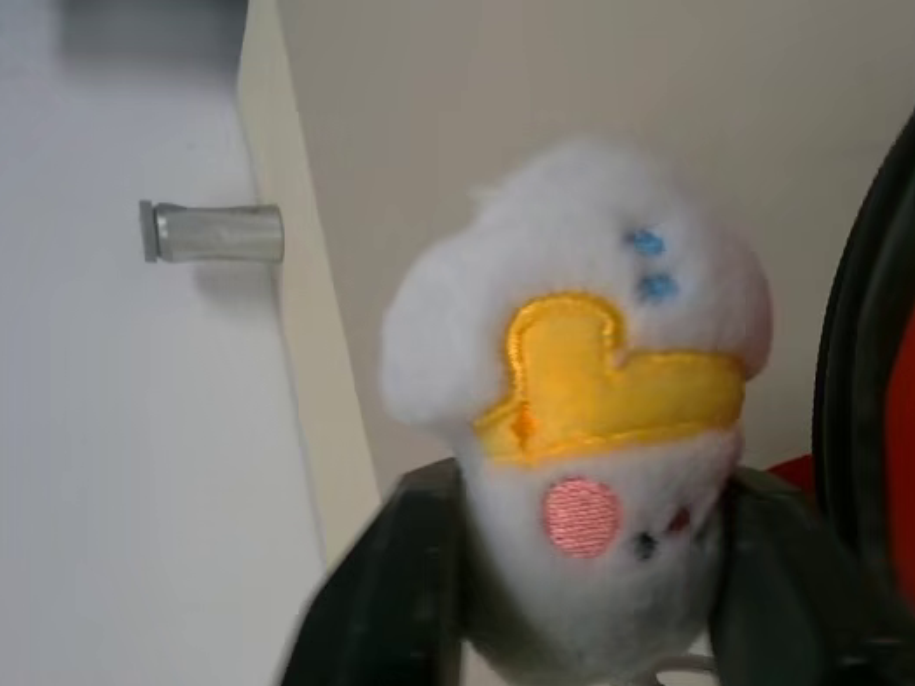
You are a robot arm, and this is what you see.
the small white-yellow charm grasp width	0.043 meters
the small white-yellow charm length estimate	0.066 meters
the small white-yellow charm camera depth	0.075 meters
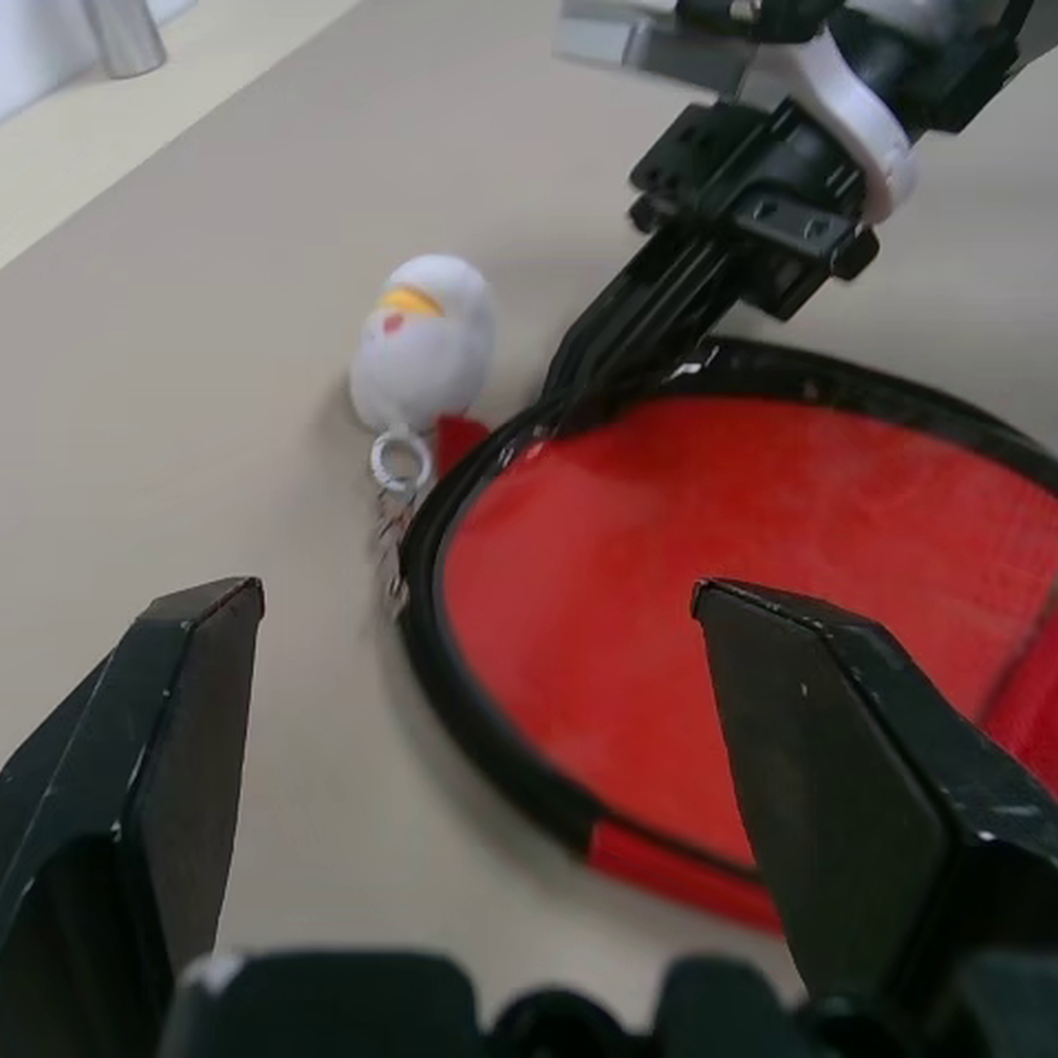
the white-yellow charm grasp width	0.049 meters
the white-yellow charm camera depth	0.287 meters
